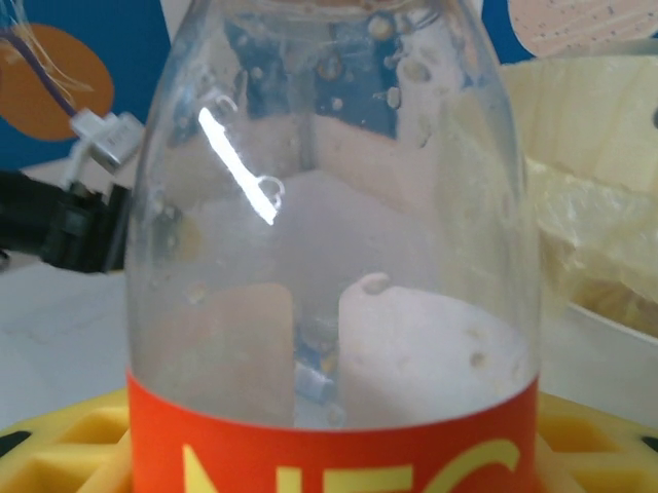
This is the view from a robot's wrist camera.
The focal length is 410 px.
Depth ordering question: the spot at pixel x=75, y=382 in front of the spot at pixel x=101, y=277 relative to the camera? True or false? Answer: True.
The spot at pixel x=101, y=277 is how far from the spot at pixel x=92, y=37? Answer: 0.355 m.
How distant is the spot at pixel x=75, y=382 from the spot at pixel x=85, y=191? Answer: 0.269 m.
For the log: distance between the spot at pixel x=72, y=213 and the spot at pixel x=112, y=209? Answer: 0.029 m.
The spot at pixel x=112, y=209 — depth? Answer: 0.268 m.
